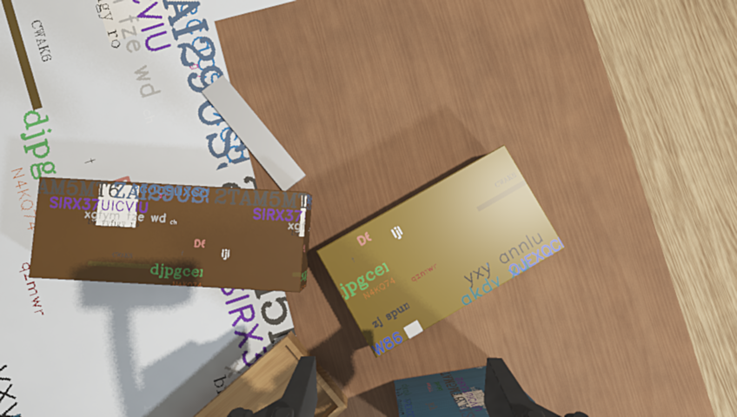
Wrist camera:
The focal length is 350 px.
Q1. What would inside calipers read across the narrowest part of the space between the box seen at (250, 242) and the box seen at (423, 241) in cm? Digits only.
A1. 1.0

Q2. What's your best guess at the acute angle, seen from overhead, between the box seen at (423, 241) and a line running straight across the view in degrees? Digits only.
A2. 30

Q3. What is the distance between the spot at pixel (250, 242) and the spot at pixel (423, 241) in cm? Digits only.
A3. 12.5

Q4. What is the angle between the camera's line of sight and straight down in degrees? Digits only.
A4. 3

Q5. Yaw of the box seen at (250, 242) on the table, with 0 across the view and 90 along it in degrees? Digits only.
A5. 3

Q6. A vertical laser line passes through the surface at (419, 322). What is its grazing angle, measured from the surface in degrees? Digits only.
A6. 90

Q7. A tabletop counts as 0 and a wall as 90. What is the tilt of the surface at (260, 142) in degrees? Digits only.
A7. 0

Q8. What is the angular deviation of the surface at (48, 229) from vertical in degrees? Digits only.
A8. 90

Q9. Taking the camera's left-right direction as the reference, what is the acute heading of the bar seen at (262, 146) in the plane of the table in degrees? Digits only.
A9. 50

